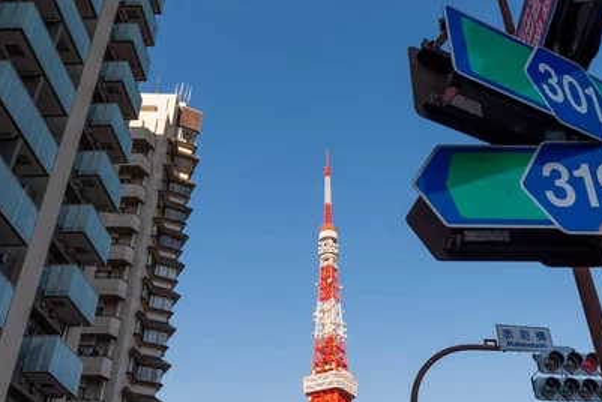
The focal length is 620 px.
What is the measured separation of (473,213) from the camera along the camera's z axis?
356cm

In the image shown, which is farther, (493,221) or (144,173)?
(144,173)

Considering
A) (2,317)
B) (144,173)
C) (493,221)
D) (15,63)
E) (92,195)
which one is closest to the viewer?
(493,221)

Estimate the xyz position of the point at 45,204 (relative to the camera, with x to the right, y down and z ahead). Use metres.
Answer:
(-9.99, 0.17, 24.67)

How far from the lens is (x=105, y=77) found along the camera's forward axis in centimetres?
3282

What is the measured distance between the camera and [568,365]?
8928mm

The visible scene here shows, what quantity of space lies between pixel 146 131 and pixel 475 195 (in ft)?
141

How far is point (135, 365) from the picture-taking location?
130 feet

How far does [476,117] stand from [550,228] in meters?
0.85

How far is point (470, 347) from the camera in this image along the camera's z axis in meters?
12.7

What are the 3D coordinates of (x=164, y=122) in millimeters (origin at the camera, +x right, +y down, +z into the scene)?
(-10671, -6142, 49182)

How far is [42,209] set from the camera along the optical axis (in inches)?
963

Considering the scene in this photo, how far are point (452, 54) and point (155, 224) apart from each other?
1672 inches

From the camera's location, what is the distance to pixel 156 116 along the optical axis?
4983cm

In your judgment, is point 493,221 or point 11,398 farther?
point 11,398

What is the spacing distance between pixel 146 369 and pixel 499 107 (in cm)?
3971

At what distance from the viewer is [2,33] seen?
22.9m

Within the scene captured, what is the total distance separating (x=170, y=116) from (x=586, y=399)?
45.3 metres

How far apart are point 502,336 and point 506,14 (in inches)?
251

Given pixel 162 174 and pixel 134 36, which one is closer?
pixel 134 36

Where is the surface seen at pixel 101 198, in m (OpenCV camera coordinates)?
(-9.88, -0.09, 31.11)

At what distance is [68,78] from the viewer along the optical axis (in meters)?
26.4

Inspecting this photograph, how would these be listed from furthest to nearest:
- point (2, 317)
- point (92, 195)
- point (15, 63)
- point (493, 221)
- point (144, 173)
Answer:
point (144, 173) → point (92, 195) → point (15, 63) → point (2, 317) → point (493, 221)
